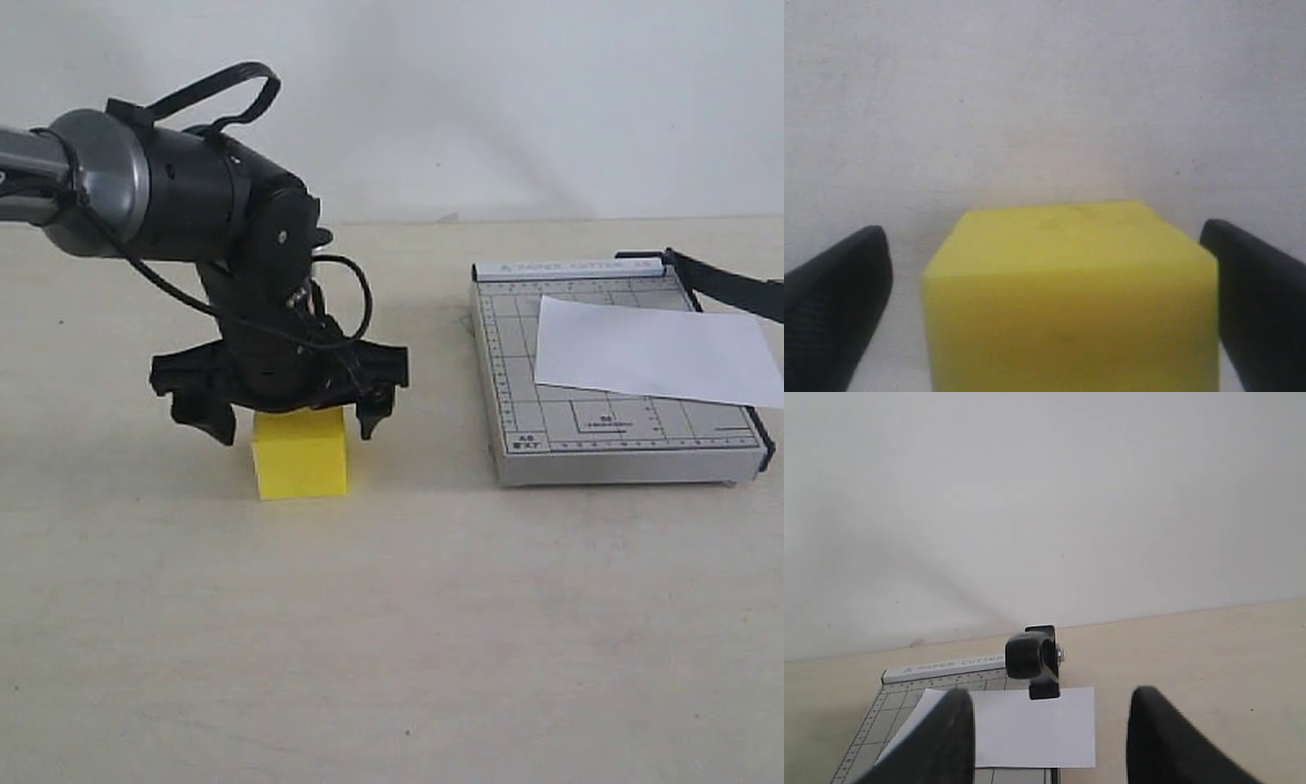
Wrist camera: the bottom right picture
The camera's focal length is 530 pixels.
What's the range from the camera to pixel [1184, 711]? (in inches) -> I'd say 20.2 inches.
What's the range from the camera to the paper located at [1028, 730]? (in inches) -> I'd say 18.1 inches.
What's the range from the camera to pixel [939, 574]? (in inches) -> I'd say 26.9 inches.
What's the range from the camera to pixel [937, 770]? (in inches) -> I'd say 3.4 inches.
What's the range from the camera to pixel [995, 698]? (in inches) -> I'd say 20.3 inches.
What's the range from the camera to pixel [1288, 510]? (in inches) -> I'd say 25.2 inches.
